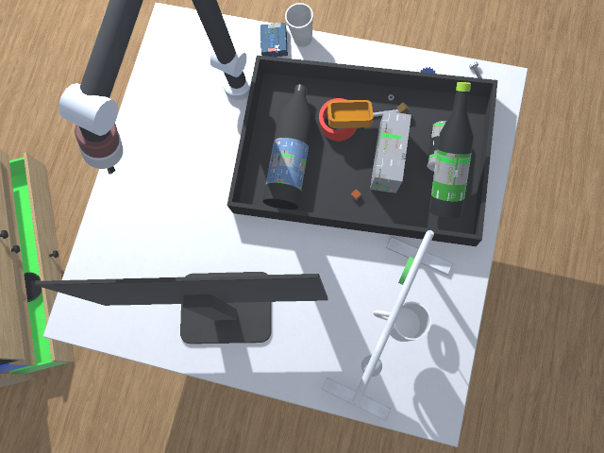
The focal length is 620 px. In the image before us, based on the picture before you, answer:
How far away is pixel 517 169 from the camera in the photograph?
7.370 feet

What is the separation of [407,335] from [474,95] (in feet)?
2.12

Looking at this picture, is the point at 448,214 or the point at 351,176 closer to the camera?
the point at 448,214

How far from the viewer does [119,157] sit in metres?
1.13

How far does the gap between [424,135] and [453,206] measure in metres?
0.23

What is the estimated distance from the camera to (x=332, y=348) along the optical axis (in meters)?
1.45

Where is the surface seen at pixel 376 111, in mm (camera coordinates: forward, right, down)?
(1582, 190, -293)

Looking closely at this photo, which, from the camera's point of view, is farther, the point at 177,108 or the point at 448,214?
the point at 177,108

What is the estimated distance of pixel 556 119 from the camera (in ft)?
7.48

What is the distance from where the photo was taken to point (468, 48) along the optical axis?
7.801ft

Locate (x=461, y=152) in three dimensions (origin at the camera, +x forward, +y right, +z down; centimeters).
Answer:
(137.2, 35.5, -16.4)

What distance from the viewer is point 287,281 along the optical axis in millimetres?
1088

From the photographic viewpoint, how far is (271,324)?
1.48 meters

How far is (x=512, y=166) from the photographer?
7.384ft

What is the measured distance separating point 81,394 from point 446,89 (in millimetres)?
1612

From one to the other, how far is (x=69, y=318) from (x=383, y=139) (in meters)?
0.88

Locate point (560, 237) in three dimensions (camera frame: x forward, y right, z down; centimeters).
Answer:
(217.4, 90.8, 3.8)

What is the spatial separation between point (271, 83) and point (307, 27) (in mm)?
171

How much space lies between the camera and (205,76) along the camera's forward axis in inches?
65.08

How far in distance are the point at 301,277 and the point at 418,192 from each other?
0.57 m

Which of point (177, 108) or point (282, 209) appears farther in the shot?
point (177, 108)
